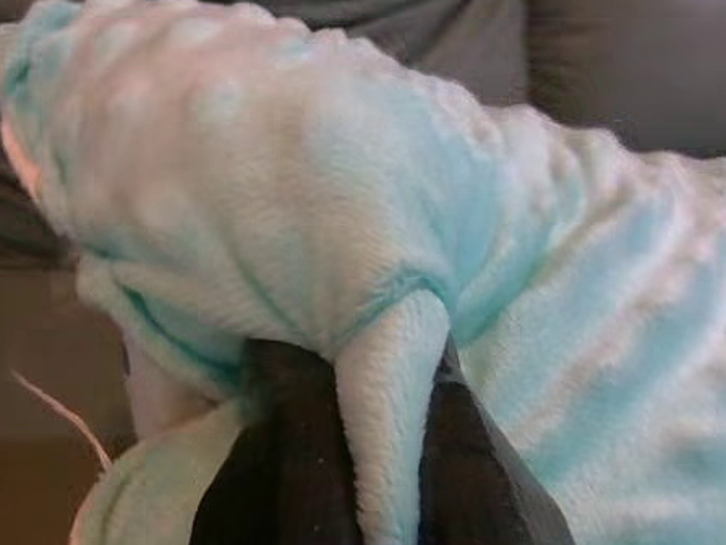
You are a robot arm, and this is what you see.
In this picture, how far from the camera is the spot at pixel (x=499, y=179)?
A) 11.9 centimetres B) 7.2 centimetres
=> A)
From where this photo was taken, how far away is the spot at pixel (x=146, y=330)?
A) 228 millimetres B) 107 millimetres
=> B)
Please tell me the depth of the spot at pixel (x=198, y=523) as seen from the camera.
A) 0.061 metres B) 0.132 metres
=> A)
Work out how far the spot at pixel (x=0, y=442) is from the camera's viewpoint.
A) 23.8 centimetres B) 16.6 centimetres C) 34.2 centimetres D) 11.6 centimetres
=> C)
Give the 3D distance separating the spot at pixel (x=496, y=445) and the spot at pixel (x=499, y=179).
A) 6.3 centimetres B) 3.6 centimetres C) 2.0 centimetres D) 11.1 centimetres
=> A)
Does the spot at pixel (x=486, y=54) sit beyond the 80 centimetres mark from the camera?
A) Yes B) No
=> B)
